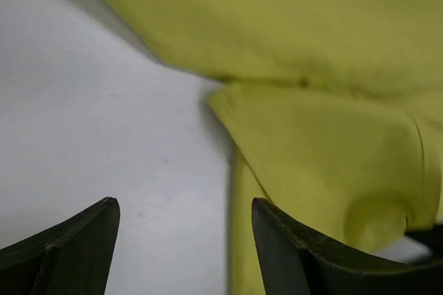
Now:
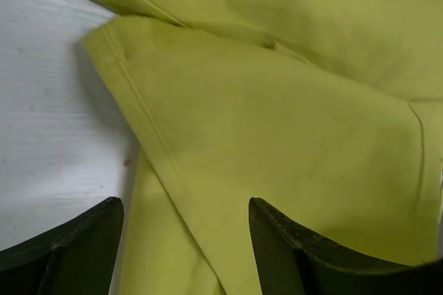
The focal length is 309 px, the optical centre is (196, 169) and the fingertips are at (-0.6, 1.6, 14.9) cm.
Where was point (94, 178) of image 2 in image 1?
[212, 175]
